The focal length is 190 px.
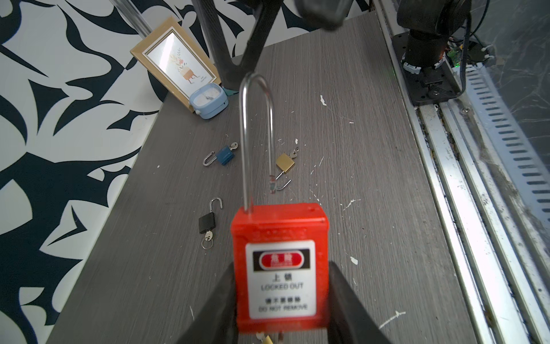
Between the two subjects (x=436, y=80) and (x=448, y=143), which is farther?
(x=436, y=80)

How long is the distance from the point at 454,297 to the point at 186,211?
1.506 feet

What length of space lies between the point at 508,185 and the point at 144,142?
862 millimetres

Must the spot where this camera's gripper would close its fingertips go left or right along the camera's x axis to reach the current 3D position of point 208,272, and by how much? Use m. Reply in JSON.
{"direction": "left", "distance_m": 0.129}

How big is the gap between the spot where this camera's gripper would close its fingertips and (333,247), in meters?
0.223

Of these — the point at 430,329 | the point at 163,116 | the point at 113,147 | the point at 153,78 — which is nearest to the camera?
the point at 430,329

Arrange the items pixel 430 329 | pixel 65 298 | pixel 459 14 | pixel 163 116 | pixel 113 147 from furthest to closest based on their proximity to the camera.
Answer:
pixel 163 116, pixel 113 147, pixel 65 298, pixel 459 14, pixel 430 329

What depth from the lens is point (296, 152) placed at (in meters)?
0.394

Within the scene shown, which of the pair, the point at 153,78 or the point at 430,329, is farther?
the point at 153,78

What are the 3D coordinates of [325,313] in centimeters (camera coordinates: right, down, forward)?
(1.8, 5.8, 8.0)

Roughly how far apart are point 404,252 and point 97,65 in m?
0.841

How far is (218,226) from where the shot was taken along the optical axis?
37.5 cm

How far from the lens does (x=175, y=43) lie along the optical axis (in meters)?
0.536

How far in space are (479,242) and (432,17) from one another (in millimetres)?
301

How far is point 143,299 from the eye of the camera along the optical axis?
0.355m

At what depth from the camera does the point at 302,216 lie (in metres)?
0.078

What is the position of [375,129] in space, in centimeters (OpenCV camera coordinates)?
(17.6, -6.2, 36.3)

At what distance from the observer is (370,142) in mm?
353

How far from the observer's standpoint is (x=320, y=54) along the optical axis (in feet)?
1.705

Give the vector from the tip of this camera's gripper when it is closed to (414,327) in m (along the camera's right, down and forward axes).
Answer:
(0.155, 0.129, 0.132)

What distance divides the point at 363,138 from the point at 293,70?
0.926ft

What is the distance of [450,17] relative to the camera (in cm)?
28.6

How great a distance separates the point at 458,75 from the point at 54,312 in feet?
3.108

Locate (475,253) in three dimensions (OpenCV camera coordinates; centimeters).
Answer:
(23.8, 10.3, 23.7)

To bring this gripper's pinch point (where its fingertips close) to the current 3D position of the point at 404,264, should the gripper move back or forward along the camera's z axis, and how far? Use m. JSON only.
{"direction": "forward", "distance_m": 0.161}

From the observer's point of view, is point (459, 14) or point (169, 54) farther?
point (169, 54)

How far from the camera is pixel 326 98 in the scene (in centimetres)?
43.7
